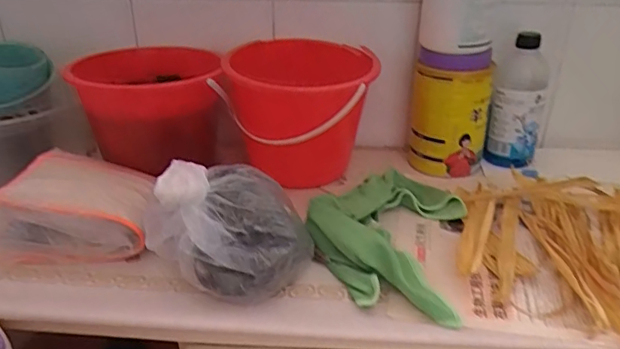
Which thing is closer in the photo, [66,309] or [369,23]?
[66,309]

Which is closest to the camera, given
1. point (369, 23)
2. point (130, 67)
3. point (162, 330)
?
point (162, 330)

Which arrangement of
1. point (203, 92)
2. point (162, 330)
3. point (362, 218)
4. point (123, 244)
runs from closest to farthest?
1. point (162, 330)
2. point (123, 244)
3. point (362, 218)
4. point (203, 92)

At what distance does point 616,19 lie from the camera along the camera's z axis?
2.201 ft

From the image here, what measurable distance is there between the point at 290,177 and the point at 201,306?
0.222 m

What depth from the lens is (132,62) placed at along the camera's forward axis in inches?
26.69

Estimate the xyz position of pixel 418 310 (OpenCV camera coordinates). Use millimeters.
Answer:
(97, 121, 439)

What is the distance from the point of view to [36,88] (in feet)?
1.986

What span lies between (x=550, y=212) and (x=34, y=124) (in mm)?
588

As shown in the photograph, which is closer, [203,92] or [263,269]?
[263,269]

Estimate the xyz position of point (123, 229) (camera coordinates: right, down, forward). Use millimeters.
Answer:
(-184, 54, 486)

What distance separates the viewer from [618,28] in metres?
0.676

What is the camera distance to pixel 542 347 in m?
0.409

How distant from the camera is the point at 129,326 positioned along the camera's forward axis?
430mm

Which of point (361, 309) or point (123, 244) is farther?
point (123, 244)

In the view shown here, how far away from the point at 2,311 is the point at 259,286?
0.744 feet

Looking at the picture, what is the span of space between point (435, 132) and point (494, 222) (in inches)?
6.36

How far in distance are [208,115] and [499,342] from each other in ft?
1.421

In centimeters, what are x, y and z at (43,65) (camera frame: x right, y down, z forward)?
(-32.7, -13.4, 60.4)

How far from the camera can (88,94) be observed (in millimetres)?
548

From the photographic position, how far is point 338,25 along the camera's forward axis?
31.02 inches

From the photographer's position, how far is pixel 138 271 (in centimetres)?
49.3

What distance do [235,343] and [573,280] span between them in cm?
30.8
